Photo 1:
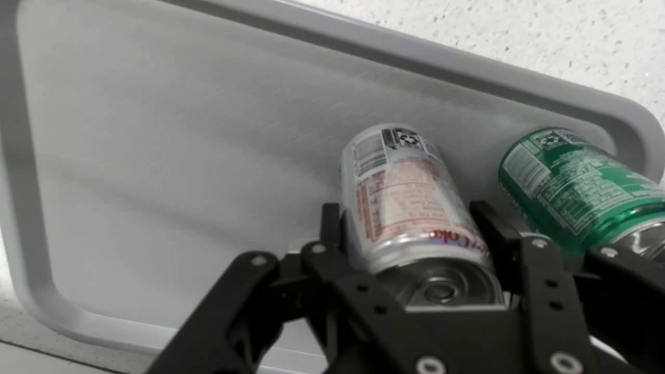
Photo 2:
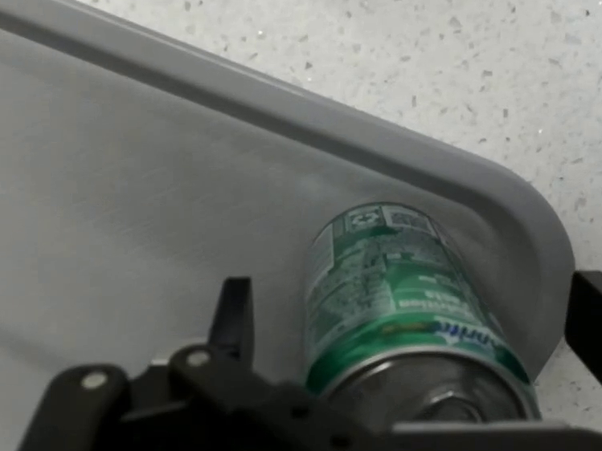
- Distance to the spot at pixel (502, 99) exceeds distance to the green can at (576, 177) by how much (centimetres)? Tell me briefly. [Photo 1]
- by 4.5 centimeters
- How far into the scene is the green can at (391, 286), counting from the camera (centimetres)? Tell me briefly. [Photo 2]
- 14.7 centimeters.
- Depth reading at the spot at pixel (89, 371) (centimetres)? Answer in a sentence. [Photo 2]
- The camera is 10.9 centimeters from the spot at pixel (89, 371).
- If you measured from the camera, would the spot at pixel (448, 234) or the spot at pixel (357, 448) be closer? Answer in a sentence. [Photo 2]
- It's the spot at pixel (357, 448).
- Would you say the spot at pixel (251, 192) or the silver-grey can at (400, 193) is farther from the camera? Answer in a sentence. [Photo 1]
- It would be the spot at pixel (251, 192).
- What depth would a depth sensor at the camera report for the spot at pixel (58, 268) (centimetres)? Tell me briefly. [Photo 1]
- 30.0 centimeters, roughly.
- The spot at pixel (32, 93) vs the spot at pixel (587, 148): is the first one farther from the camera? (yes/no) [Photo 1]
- yes
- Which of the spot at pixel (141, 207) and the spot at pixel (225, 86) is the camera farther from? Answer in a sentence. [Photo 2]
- The spot at pixel (141, 207) is the more distant one.
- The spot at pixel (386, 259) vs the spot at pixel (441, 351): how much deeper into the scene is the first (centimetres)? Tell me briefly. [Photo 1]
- 5.5 centimeters more distance.
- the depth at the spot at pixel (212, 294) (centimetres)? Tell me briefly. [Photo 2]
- Depth: 23.7 centimeters.
